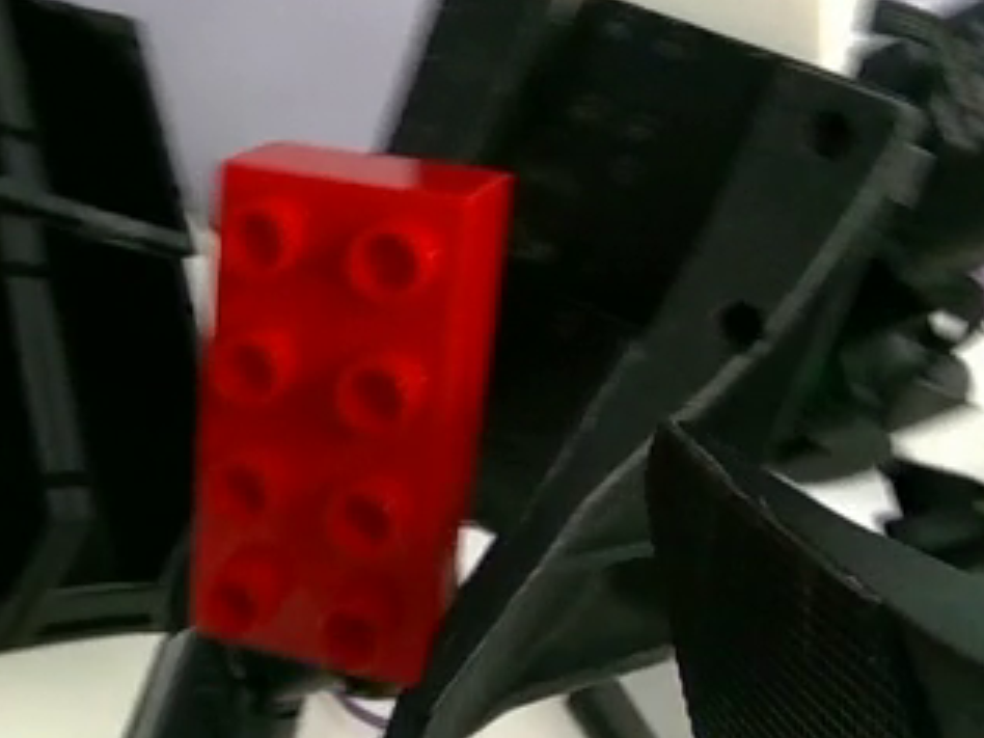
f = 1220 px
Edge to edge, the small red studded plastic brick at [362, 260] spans 3.5cm.
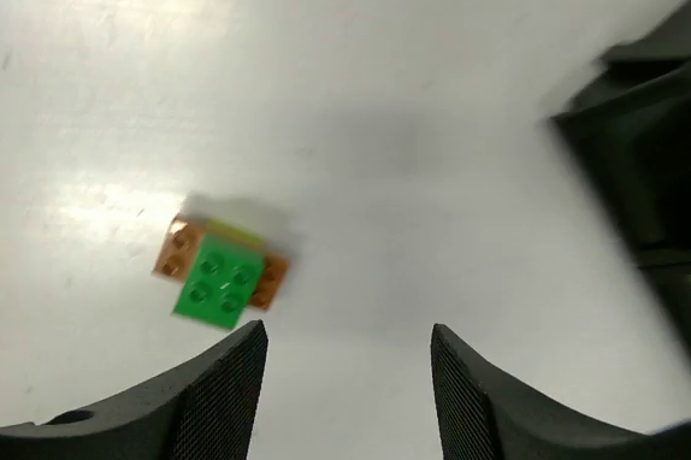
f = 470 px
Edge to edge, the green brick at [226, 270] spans 3.1cm.
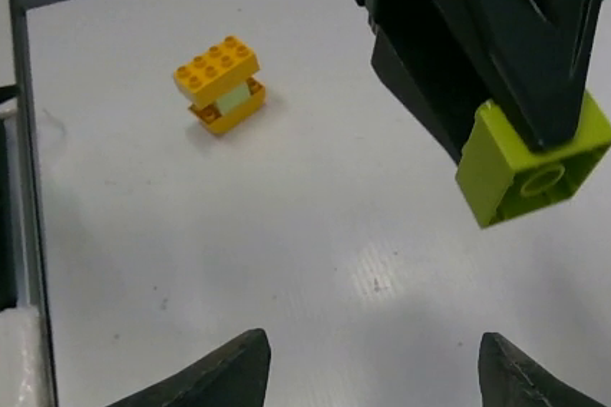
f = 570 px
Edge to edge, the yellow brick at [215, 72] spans 3.5cm.
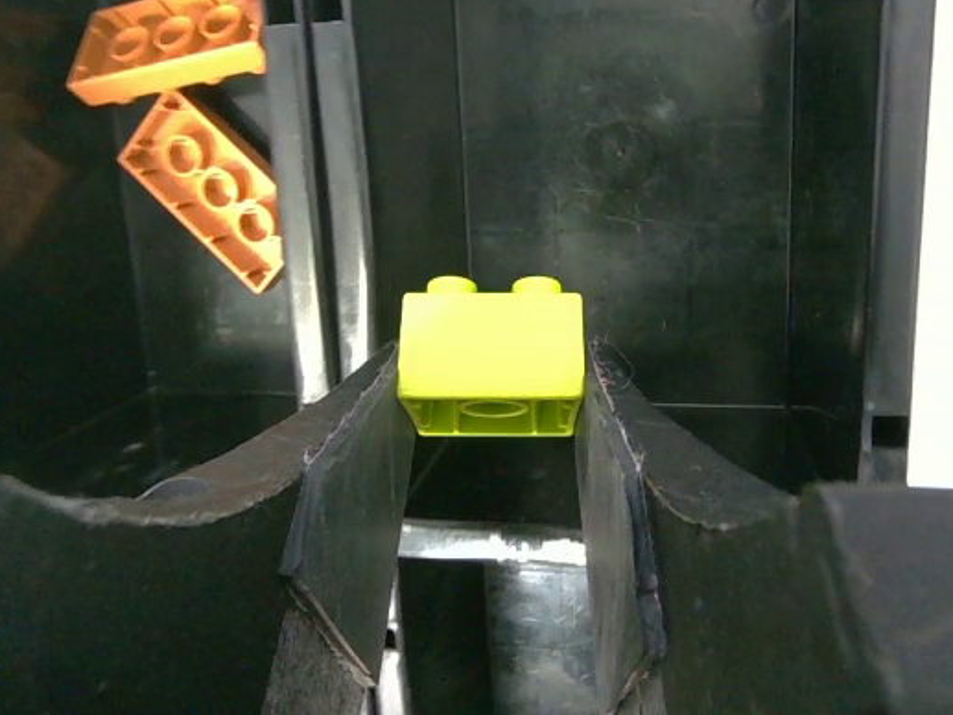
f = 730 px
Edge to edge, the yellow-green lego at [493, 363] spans 3.3cm.
